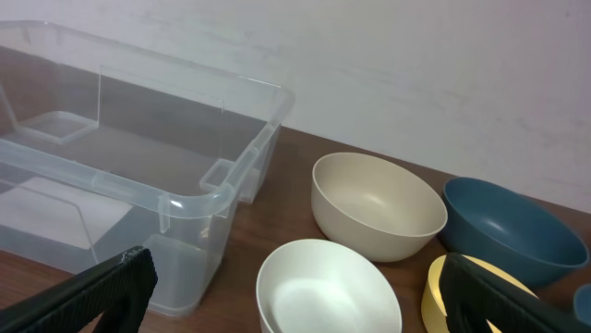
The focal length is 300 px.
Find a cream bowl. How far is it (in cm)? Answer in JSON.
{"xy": [380, 213], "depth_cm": 42.3}
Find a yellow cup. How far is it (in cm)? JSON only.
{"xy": [434, 313], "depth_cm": 26.5}
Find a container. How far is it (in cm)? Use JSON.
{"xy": [140, 129], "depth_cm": 46.0}
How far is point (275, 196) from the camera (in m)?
0.407
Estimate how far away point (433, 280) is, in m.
0.279
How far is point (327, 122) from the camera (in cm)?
59.4
